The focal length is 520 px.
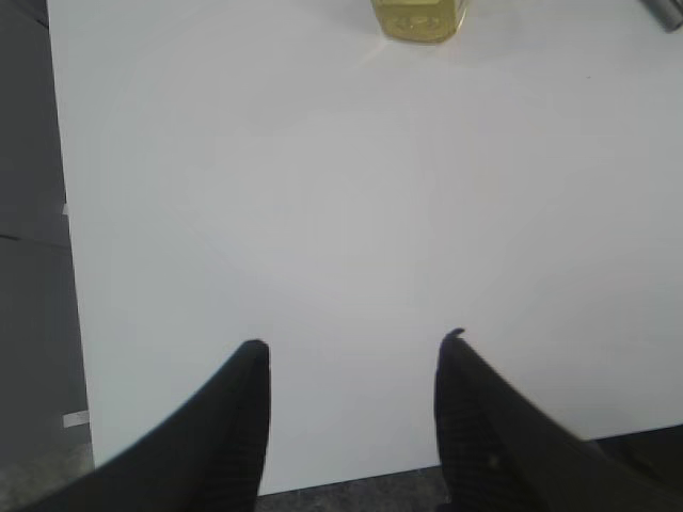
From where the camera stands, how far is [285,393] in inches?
14.53

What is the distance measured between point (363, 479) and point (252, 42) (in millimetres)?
331

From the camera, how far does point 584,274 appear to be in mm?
334

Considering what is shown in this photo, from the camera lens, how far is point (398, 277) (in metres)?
0.361

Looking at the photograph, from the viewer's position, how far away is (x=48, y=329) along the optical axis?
0.978m

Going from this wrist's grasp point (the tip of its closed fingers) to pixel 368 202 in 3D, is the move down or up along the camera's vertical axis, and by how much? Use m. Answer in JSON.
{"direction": "up", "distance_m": 0.057}

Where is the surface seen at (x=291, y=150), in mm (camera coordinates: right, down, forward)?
(-37, -65, 392)

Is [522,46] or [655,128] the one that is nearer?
[655,128]

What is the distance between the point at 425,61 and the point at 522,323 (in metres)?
0.194

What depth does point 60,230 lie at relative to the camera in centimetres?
103.9

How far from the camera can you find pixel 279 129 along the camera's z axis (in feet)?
1.303

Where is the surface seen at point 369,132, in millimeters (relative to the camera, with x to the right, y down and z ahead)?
(20, -76, 380)

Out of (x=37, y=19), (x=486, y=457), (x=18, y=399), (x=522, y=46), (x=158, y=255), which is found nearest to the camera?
(x=486, y=457)

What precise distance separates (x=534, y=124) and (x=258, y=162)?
0.197 meters

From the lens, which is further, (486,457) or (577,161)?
(577,161)

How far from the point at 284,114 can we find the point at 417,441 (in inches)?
9.84

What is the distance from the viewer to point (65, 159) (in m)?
0.439

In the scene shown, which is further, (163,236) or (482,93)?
(163,236)

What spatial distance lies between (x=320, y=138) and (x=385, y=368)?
172 millimetres

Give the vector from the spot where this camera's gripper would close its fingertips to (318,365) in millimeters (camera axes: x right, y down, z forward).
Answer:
(-19, 57, 245)

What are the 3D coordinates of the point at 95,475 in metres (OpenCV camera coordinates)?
(-0.032, 0.031, 0.069)

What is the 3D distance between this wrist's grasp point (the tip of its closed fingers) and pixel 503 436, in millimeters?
47

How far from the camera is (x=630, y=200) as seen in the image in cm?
33.4

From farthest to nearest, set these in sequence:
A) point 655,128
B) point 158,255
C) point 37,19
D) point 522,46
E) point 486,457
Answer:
1. point 37,19
2. point 158,255
3. point 522,46
4. point 655,128
5. point 486,457

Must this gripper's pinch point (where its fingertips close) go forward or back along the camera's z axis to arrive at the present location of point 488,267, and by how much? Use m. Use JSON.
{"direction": "forward", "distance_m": 0.227}

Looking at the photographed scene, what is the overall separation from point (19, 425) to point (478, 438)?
101.7cm

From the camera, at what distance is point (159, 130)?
1.383 feet
